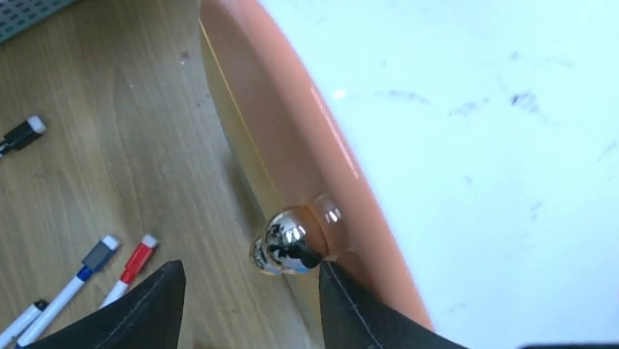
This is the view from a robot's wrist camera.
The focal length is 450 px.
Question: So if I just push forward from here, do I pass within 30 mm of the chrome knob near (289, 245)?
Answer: yes

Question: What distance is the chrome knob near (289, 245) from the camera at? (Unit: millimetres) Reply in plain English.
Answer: In this image, the depth of the chrome knob near (289, 245) is roughly 141 mm.

